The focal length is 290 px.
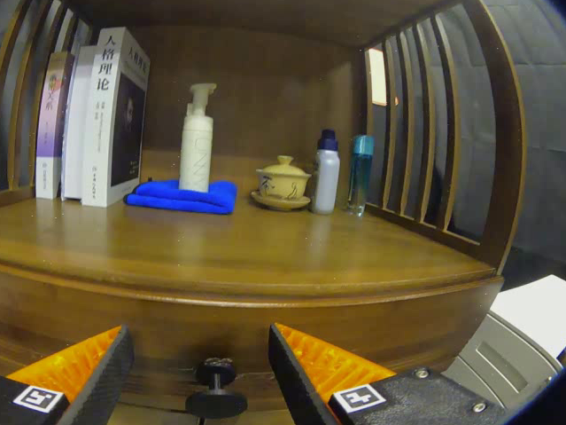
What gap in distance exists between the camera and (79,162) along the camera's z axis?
0.929ft

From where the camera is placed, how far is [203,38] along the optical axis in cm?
42.9

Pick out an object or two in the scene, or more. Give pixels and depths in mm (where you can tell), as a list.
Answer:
- white pump bottle (197,138): 375 mm
- dark drawer knob (215,391)
- lidded teacup (283,183): 405 mm
- small white bottle (326,174): 423 mm
- folded blue cloth (183,196): 341 mm
- bench (192,249): 216 mm

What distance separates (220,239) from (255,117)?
12.80 inches

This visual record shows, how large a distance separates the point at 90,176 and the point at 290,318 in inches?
11.32

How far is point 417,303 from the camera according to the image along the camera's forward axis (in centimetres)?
20.1

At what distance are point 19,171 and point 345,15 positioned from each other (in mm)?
551

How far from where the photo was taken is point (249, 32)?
44.7 cm

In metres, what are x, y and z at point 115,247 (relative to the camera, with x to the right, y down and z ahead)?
(-0.123, 0.032, 0.189)

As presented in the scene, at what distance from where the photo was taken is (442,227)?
327mm

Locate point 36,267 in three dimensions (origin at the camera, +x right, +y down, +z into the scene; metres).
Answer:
(-0.151, 0.043, 0.131)

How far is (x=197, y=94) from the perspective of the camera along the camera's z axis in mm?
368

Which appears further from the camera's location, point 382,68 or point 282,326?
point 382,68

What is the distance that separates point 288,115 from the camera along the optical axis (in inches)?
19.92

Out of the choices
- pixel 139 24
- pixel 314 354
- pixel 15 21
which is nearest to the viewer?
pixel 314 354

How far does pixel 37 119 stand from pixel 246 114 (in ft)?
1.129

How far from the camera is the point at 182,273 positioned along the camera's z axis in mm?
171
